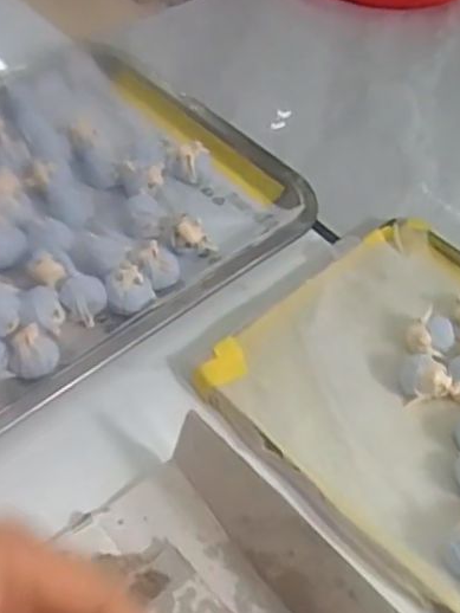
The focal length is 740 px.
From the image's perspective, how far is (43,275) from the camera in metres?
0.432

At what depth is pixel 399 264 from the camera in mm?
495

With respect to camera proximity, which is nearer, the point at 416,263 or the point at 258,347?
the point at 258,347

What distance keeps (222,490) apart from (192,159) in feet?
0.825

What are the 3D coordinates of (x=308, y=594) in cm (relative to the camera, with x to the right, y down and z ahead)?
(3.5, 12.9, 33.0)

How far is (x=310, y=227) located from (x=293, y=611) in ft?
0.812

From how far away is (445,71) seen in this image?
67.0cm

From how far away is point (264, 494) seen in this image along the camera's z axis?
332 mm

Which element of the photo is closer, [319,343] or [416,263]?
[319,343]

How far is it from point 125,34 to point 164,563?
49.7cm

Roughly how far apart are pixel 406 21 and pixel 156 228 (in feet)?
1.294

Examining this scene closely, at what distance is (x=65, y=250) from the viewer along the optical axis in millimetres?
457

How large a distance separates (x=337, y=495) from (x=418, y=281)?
173 millimetres

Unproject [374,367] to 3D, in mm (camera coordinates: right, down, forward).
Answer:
(86, 37, 443)

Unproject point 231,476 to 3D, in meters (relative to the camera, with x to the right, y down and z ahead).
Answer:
(0.000, 0.080, 0.345)

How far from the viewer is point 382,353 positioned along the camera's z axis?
1.479ft

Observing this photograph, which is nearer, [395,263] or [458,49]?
[395,263]

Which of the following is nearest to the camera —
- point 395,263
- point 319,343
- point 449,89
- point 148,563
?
point 148,563

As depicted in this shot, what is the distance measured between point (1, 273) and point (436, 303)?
10.76 inches

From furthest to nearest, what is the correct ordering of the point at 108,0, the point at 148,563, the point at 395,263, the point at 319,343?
the point at 108,0, the point at 395,263, the point at 319,343, the point at 148,563

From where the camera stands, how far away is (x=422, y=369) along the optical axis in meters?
0.421

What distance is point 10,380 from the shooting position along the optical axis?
0.397 metres

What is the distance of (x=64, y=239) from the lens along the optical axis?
458 mm
